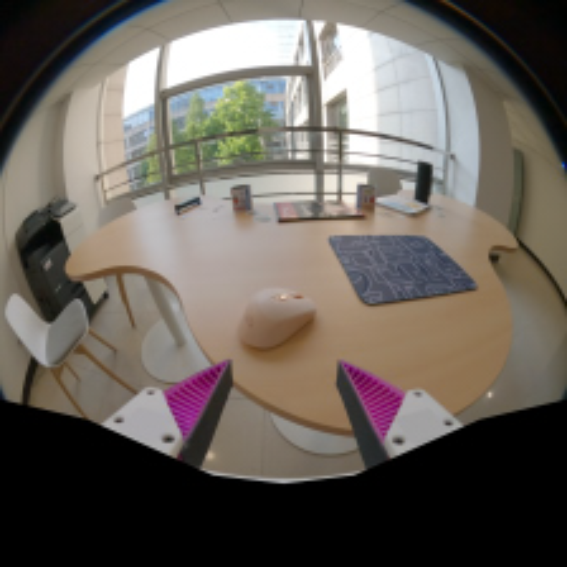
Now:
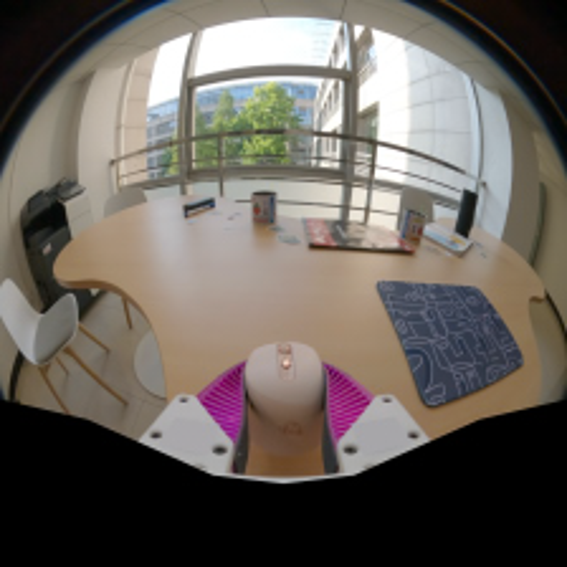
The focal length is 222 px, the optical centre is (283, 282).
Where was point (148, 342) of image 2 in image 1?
[151, 337]
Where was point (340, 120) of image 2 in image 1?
[308, 113]
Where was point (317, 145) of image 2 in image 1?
[291, 138]
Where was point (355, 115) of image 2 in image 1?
[321, 107]
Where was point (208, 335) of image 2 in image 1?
[210, 278]
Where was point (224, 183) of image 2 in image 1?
[204, 184]
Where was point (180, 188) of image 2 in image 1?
[164, 194]
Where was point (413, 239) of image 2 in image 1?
[366, 206]
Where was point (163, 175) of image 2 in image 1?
[144, 185]
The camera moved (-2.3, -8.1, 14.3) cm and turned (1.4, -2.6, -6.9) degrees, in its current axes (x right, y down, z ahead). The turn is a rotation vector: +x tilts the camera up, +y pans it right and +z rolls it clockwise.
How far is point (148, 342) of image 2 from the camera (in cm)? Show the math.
Same point in image 1: (151, 337)
Lens distortion: too large to triangulate
Estimated depth ~ 114.8 cm
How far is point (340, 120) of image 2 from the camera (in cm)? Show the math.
Same point in image 1: (308, 113)
Lens distortion: too large to triangulate
Estimated depth ~ 151.4 cm
